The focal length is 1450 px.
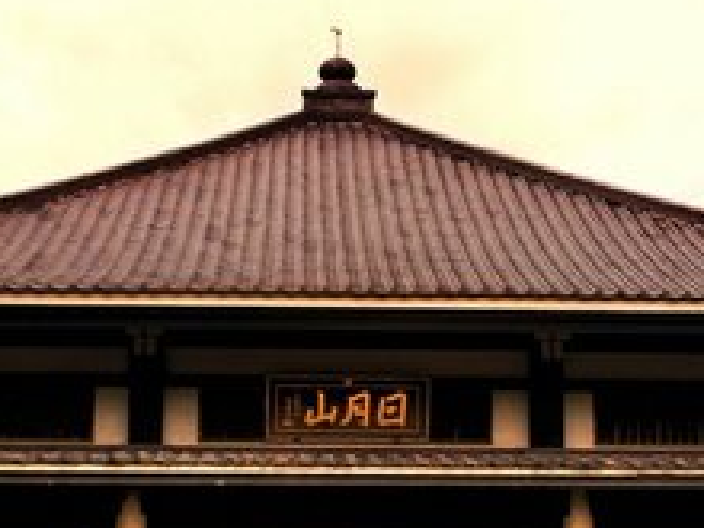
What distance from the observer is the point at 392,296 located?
18749 mm

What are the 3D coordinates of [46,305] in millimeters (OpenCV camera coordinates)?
(-3963, 551, 18915)

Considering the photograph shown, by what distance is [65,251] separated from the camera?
844 inches

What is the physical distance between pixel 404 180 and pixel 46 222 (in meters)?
6.03

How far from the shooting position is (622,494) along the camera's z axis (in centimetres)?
1889

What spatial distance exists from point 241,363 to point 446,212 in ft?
16.7

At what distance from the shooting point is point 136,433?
19.5 meters

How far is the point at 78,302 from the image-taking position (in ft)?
61.8

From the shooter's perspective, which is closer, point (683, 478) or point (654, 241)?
point (683, 478)

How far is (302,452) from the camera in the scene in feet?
59.4

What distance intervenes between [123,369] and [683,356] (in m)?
7.85

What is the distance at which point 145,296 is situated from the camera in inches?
736

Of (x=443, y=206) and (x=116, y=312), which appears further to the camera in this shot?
(x=443, y=206)

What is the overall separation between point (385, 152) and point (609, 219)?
4536 mm

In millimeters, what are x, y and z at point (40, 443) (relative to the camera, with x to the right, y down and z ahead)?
(-4230, 2435, 19600)

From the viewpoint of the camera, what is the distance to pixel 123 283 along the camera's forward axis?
64.2 feet

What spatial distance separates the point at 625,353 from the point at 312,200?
20.0 feet

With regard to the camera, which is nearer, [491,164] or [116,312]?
[116,312]

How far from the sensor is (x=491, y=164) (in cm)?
2549

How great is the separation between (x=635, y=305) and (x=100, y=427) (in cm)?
741

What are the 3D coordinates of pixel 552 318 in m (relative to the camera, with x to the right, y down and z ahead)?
(2.65, 0.72, 19.08)
